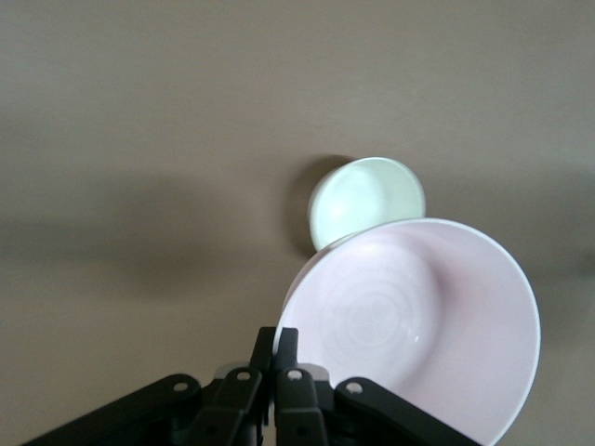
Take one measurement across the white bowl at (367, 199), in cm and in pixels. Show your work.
Physical size ≈ 12.1 cm
Edge pixels: (308, 214), (417, 179)
Apparent size = sqrt((417 - 308)^2 + (214 - 179)^2) = 114 px
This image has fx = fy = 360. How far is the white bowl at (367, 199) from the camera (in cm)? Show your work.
Distance = focal length * physical size / apparent size = 360 * 12.1 / 114 = 38.2 cm
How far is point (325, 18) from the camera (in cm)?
33.3
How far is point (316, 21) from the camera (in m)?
0.331
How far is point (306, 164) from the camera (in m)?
0.363
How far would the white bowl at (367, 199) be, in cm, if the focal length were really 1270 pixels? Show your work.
Distance = focal length * physical size / apparent size = 1270 * 12.1 / 114 = 134.8 cm
